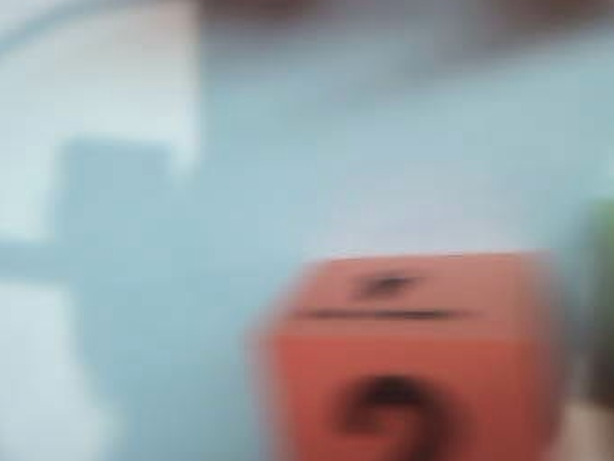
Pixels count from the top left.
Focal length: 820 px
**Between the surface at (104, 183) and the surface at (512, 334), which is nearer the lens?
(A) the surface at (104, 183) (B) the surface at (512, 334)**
B

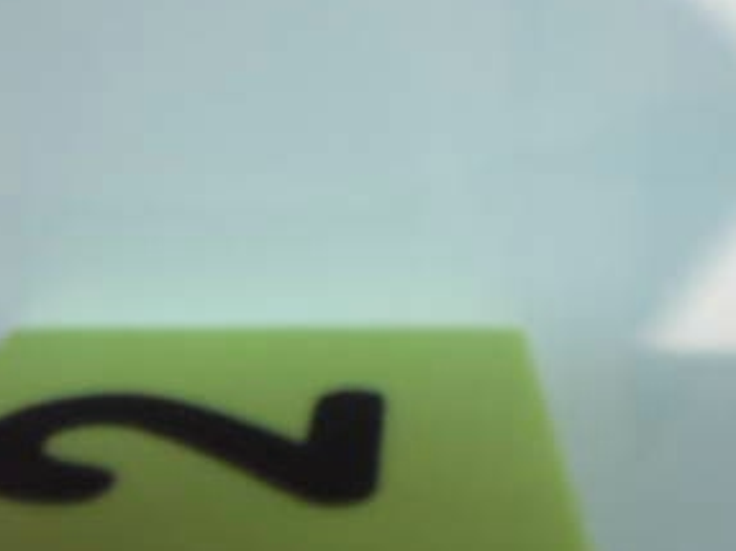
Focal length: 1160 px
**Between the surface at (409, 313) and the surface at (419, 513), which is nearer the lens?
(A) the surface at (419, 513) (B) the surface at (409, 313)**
A

